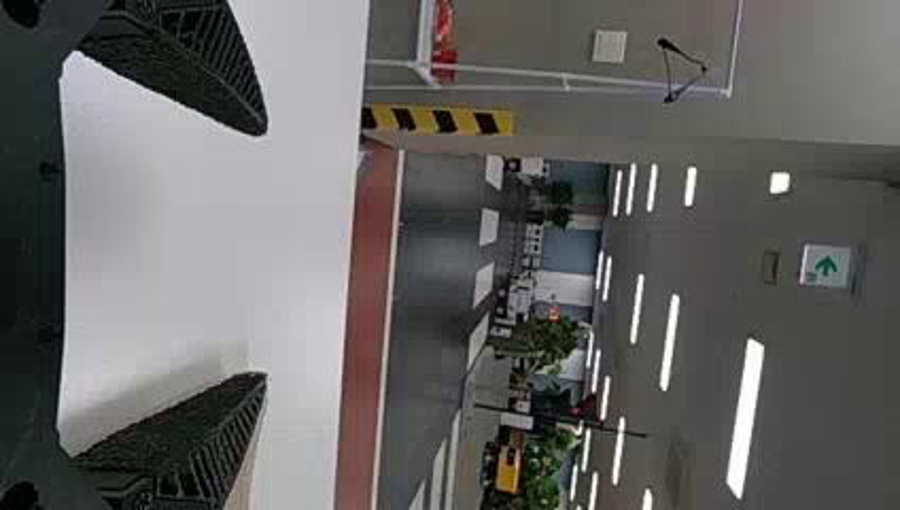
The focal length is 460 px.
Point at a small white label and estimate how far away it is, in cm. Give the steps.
Location: (826, 270)
Edge pixels: (825, 285), (829, 247)
Apparent size = √((829 - 825)² + (285 - 247)²) = 38 px
True size ≈ 21.3 cm
Distance from the camera = focal length × true size / apparent size = 460 × 21.3 / 38 = 257.8 cm
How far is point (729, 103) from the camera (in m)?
1.767
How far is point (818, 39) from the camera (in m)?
1.691
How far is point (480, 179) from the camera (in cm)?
628.2
